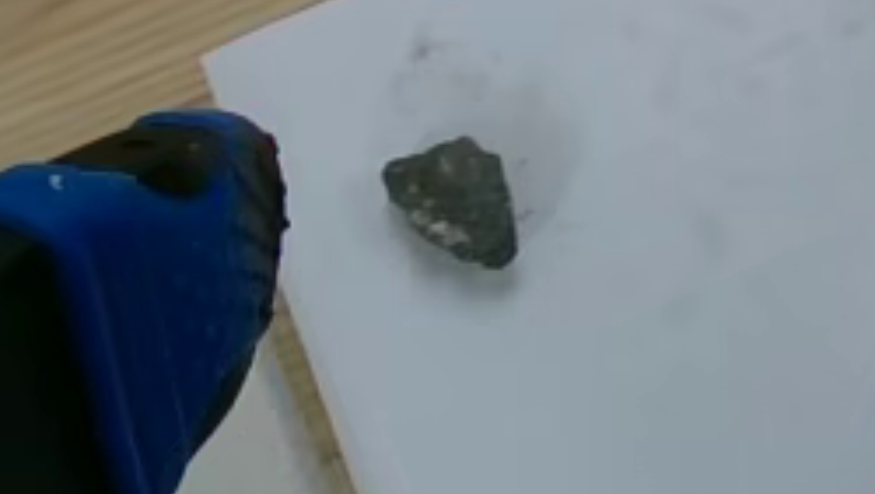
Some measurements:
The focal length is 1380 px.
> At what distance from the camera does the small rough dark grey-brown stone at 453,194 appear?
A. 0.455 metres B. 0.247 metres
B.
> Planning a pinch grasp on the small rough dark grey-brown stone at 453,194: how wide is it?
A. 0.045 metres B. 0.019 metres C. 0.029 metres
B.
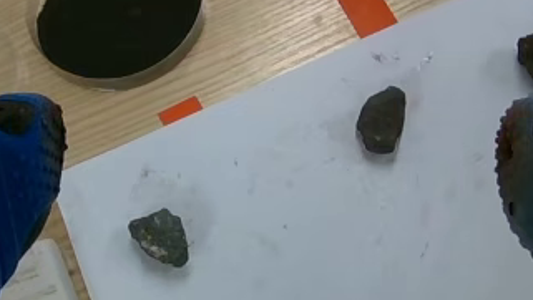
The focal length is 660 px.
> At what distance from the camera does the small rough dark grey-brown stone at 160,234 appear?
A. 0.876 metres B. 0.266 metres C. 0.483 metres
B.
